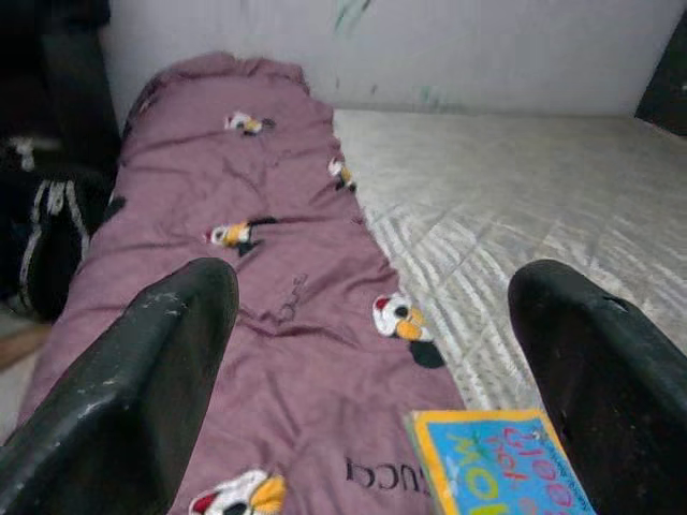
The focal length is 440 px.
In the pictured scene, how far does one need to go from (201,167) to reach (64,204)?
0.330 metres

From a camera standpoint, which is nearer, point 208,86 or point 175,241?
point 175,241

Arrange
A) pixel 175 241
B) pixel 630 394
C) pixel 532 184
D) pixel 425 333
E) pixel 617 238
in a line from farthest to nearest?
1. pixel 532 184
2. pixel 617 238
3. pixel 175 241
4. pixel 425 333
5. pixel 630 394

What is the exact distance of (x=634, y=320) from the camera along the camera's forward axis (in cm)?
6.9

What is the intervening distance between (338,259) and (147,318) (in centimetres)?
57.8

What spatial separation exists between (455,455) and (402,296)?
0.244 meters

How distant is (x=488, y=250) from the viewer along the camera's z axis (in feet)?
2.514

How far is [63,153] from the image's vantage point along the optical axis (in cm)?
95.1

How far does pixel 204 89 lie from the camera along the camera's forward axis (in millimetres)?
1104

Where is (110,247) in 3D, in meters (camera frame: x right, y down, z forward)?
(-0.360, -0.013, 0.669)

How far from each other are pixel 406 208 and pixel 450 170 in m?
0.247

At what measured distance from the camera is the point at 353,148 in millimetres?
1095

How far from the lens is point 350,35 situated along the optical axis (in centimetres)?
125.5

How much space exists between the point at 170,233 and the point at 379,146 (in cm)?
61.9

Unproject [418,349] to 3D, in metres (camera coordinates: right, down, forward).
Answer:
(0.090, 0.114, 0.537)

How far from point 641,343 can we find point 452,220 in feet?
2.620

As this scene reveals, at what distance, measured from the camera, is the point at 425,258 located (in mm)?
731

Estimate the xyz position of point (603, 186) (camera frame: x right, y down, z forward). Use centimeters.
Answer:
(62.8, -17.0, 105.4)

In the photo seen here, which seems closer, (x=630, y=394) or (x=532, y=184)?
(x=630, y=394)

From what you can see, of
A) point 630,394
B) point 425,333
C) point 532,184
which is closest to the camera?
point 630,394

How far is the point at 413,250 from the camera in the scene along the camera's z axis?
746 millimetres

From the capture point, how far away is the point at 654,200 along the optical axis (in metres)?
1.017

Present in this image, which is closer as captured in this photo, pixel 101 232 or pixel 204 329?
pixel 204 329
